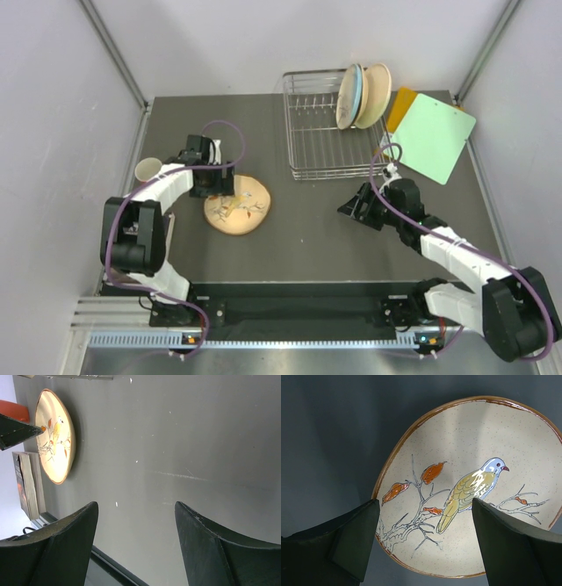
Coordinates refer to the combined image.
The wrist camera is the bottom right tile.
How far is the tan plate at column 465, row 441 from me, looking through this camera?
Answer:
Approximately 150 millimetres.
Do we move right or left to line up with the tan plate at column 465, row 441?
Answer:
Right.
